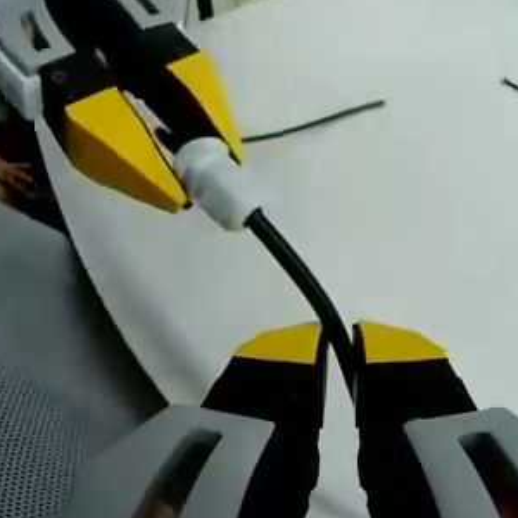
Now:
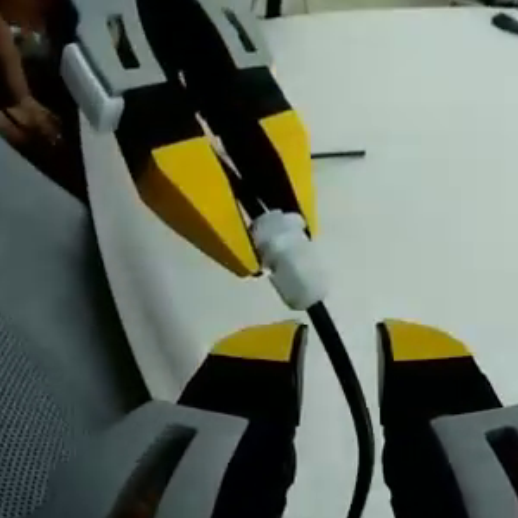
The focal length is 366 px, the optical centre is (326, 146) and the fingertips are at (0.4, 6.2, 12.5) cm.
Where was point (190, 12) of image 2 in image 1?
out of view
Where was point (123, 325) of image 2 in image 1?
[124, 339]
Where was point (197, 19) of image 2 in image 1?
[102, 0]
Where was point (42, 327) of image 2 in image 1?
[45, 353]
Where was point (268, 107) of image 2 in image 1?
[175, 54]
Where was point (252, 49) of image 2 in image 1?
[156, 11]
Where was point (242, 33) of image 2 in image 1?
[145, 2]
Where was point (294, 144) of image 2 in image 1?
[205, 81]
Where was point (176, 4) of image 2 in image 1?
out of view
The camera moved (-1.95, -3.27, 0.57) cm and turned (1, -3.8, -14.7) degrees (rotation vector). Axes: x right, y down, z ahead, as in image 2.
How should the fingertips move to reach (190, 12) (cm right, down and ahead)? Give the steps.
In image 1: out of view, so can't triangulate
Estimated depth ≈ 13.2 cm
Right of the camera ≈ -5.4 cm
Down from the camera ≈ -5.3 cm
Offset = (right, down, depth) - fingertips = (-5.4, -5.3, 13.2) - (0.4, 6.2, 12.5) = (-5.8, -11.5, 0.7) cm
If I closed now, would that point be between the fingertips? no
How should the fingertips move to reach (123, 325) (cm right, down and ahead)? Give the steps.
In image 1: (124, 339)
Lens distortion: too large to triangulate
Estimated depth ≈ 23.1 cm
Right of the camera ≈ -16.1 cm
Down from the camera ≈ 14.1 cm
Offset = (right, down, depth) - fingertips = (-16.1, 14.1, 23.1) - (0.4, 6.2, 12.5) = (-16.5, 7.9, 10.6) cm
If I closed now, would that point be between the fingertips? no
